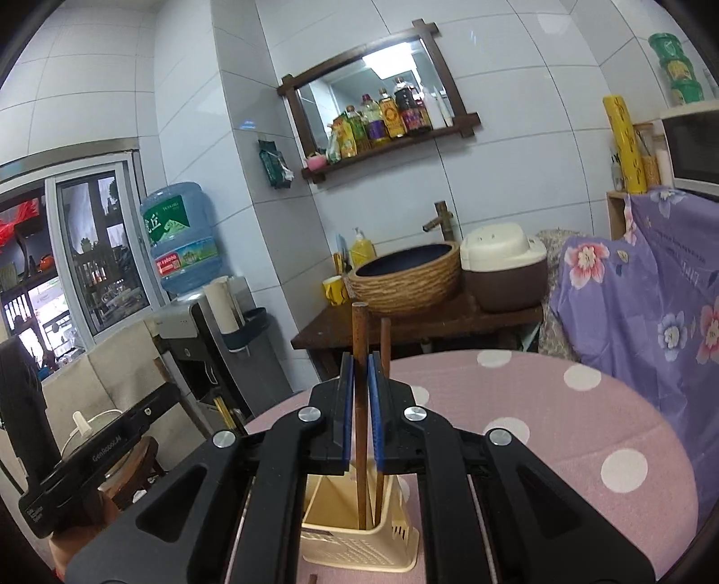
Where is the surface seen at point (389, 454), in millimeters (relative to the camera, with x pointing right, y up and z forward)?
(8, -45, 66)

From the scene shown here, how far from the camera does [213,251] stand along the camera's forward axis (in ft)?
2.956

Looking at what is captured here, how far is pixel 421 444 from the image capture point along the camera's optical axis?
6.9cm

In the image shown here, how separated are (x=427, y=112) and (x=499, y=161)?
33.3cm

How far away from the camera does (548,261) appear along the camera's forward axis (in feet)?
2.275

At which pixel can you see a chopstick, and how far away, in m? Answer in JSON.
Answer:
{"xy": [360, 332], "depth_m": 0.117}

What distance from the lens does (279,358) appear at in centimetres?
107.8

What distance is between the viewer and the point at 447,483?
5.1cm

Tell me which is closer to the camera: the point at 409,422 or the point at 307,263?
the point at 409,422

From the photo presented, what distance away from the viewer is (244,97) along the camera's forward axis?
837 mm

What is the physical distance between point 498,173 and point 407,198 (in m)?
0.388

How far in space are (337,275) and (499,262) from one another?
801 millimetres

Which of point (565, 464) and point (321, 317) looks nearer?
point (565, 464)

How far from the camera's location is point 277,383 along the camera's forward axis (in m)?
1.056

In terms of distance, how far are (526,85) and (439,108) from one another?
1.345ft

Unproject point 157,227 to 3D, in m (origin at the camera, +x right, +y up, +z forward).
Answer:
(-0.687, 0.215, 0.736)

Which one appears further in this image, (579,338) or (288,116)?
(288,116)

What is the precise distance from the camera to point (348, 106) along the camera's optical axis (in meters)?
0.943
